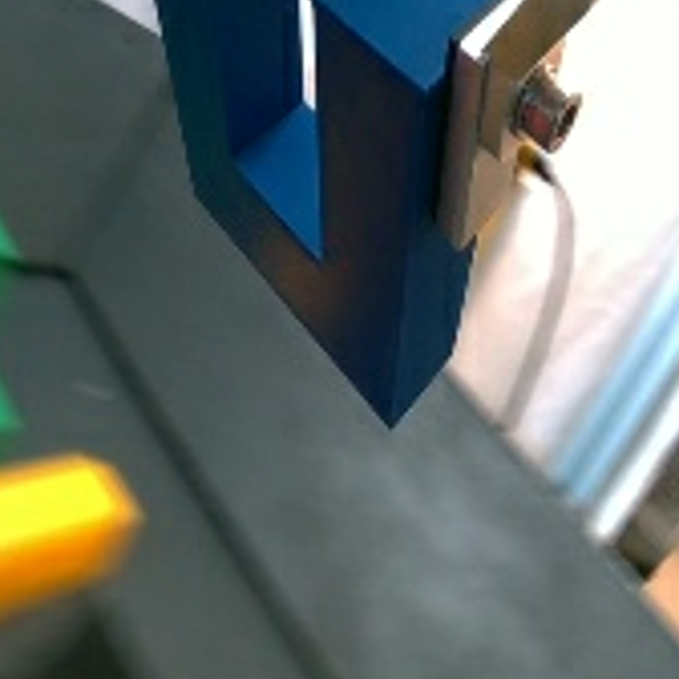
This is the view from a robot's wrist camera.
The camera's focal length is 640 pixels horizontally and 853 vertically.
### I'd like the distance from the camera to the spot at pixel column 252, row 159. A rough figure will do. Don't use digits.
Nineteen centimetres

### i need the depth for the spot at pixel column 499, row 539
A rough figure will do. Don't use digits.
Forty-eight centimetres

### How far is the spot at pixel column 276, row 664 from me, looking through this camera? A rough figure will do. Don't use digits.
Forty-four centimetres

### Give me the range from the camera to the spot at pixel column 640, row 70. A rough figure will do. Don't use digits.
Fifty-three centimetres

